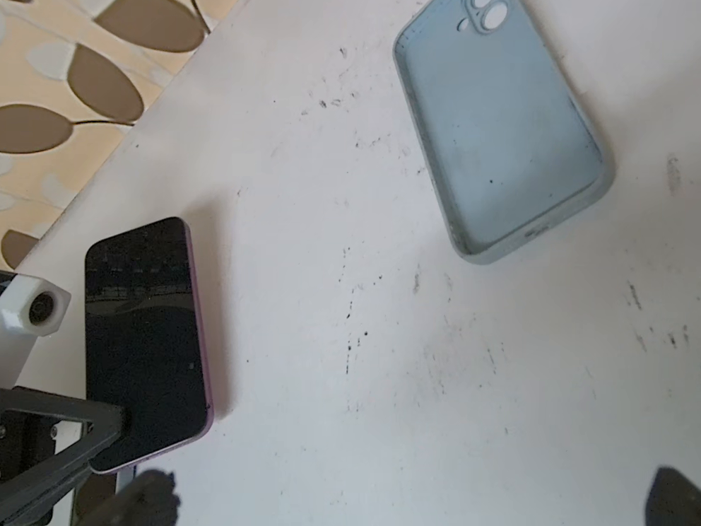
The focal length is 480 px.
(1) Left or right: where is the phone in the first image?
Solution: left
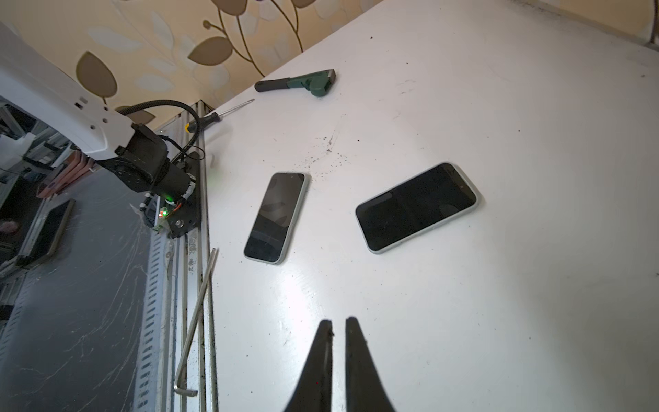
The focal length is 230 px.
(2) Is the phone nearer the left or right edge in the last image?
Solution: right
